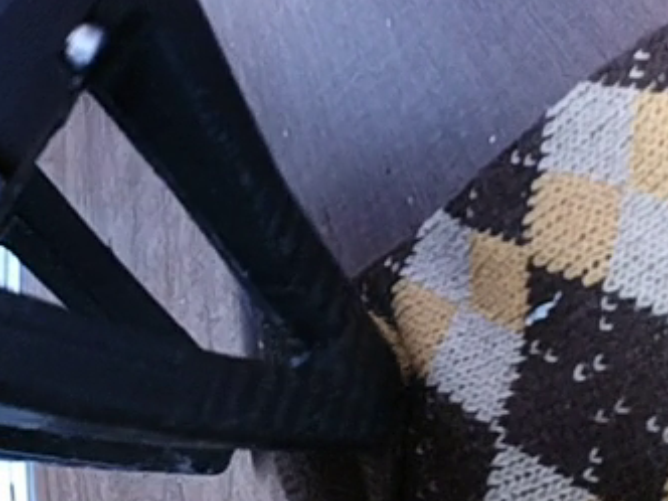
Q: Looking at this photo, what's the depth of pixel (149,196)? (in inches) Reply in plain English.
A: The estimated depth of pixel (149,196) from the camera is 7.1 in.
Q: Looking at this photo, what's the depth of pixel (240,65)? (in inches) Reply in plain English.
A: The estimated depth of pixel (240,65) from the camera is 6.3 in.
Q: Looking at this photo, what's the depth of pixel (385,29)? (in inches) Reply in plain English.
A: The estimated depth of pixel (385,29) from the camera is 4.9 in.
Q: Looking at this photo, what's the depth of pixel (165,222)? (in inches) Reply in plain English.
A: The estimated depth of pixel (165,222) from the camera is 6.7 in.
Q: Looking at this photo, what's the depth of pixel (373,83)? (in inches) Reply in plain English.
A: The estimated depth of pixel (373,83) from the camera is 4.9 in.
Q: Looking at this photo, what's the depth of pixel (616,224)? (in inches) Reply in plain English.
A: The estimated depth of pixel (616,224) from the camera is 2.9 in.
